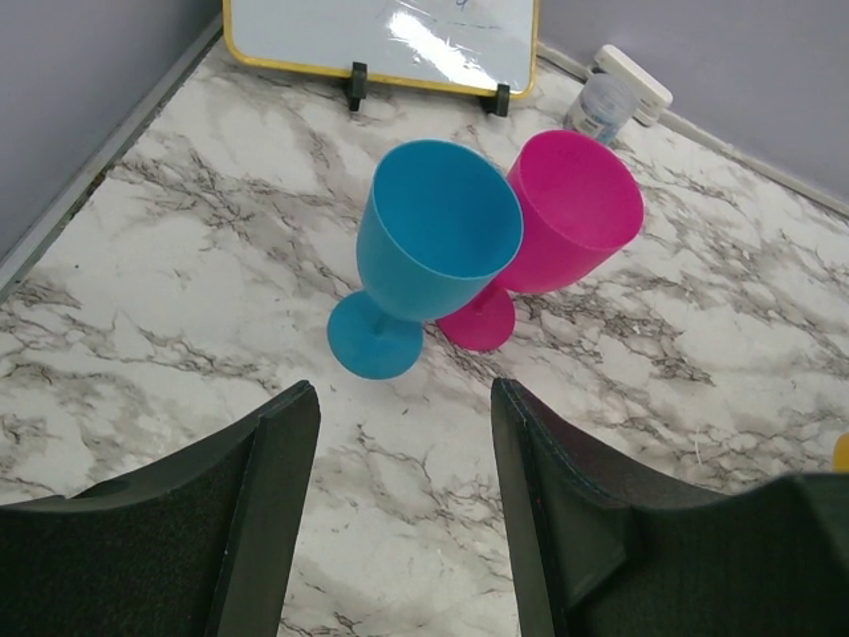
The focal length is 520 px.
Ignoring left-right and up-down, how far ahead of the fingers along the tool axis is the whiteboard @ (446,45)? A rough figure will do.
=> 17 inches
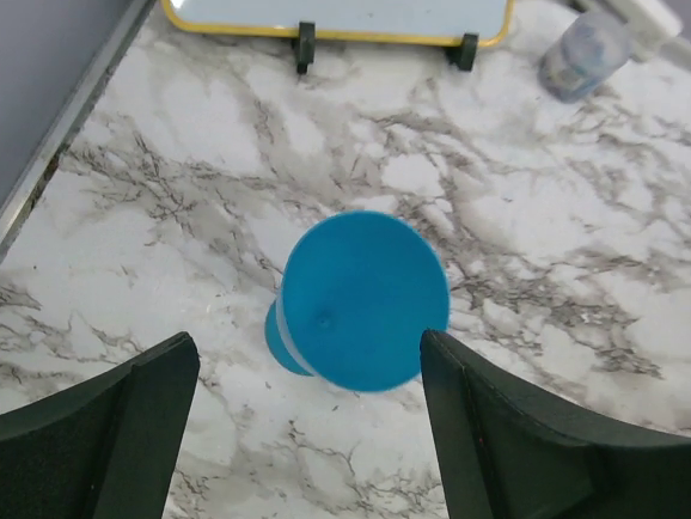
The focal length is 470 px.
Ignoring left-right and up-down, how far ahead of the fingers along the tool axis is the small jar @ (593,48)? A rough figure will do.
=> 13 inches
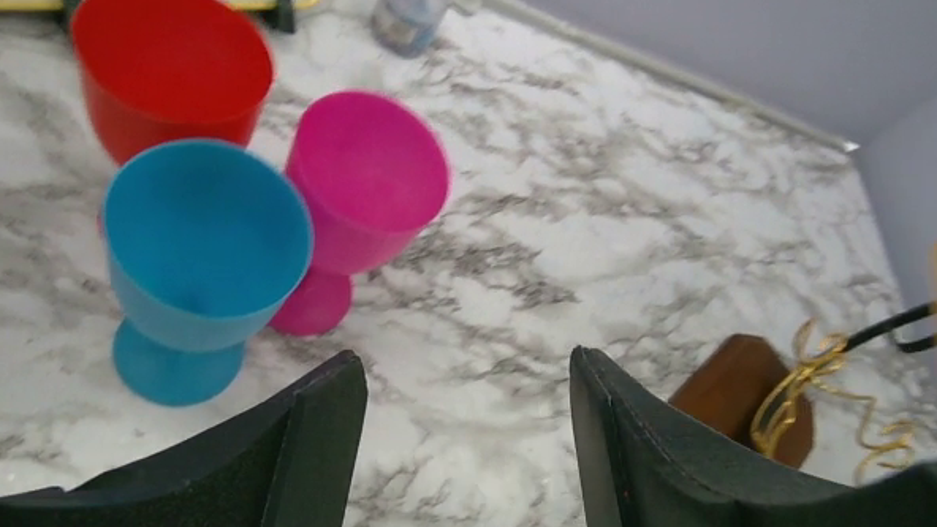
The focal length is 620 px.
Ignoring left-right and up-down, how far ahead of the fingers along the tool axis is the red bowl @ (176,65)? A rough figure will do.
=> 8 inches
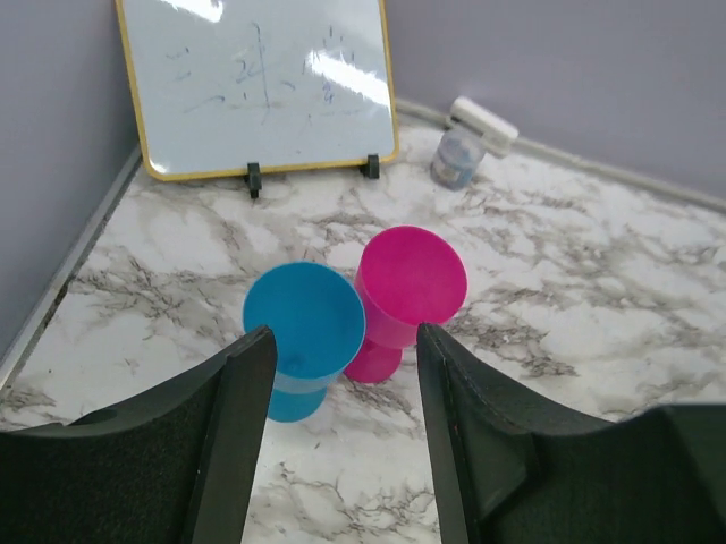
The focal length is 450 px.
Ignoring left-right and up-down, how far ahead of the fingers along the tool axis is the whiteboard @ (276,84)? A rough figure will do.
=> 16 inches
